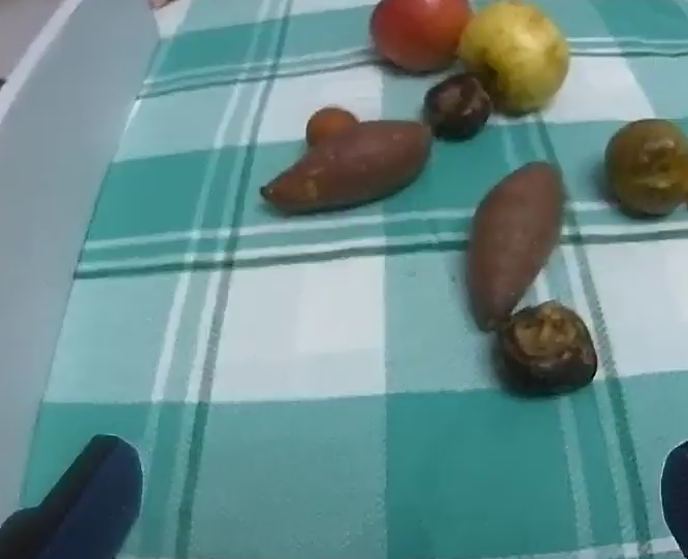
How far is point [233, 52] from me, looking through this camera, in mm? around 471 millimeters
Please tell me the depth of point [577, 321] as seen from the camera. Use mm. around 242 millimeters
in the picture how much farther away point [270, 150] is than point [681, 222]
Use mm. around 85 millimeters
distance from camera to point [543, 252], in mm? around 272 millimeters
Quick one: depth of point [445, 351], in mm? around 268 millimeters
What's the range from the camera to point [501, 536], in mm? around 211 millimeters
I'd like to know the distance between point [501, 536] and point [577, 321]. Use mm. around 90 millimeters
